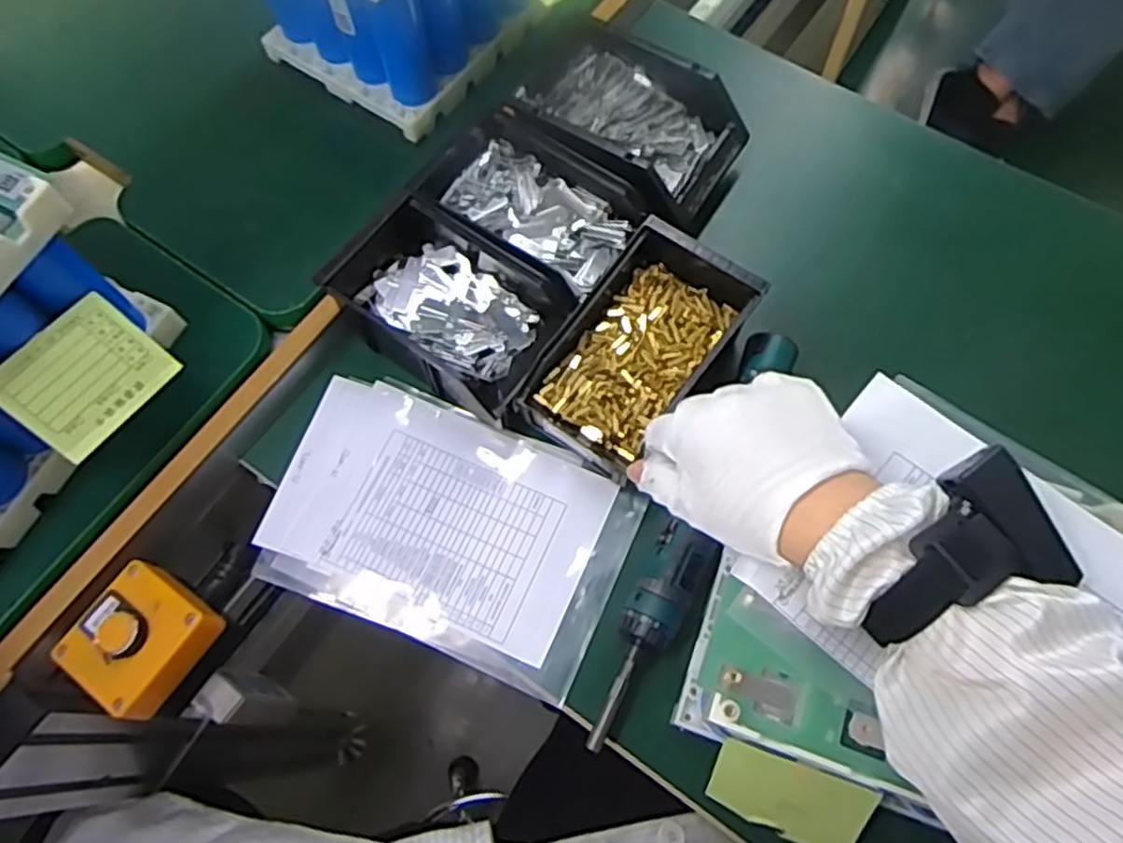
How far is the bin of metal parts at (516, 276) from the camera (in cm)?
58.3
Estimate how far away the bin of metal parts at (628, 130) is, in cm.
64.8
